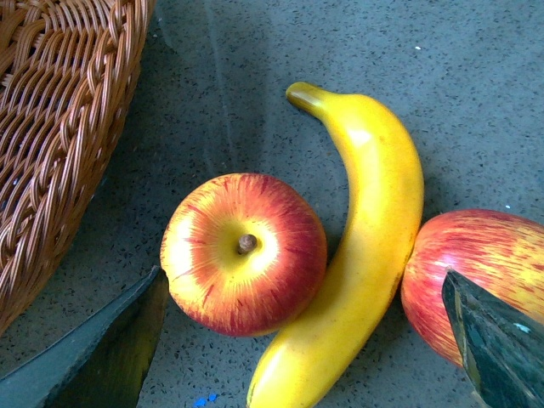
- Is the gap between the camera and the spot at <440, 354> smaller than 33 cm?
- Yes
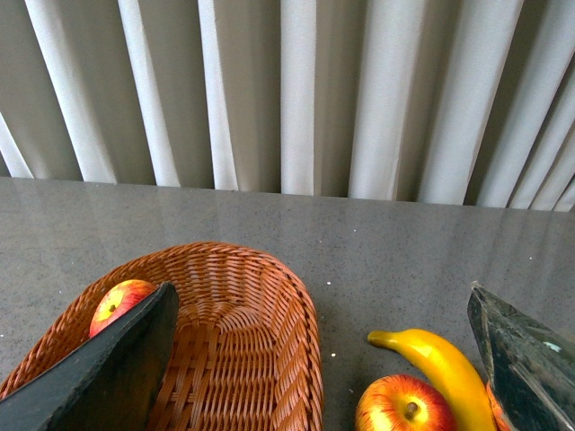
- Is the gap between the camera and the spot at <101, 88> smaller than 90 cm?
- Yes
